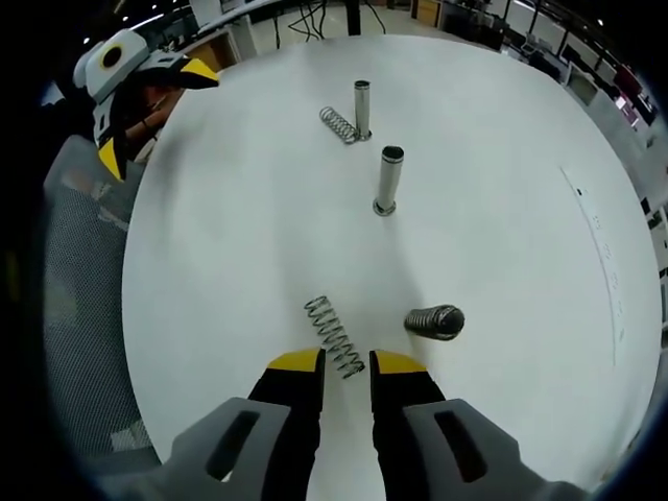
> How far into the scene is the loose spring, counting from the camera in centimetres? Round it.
13
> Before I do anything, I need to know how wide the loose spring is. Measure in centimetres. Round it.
2
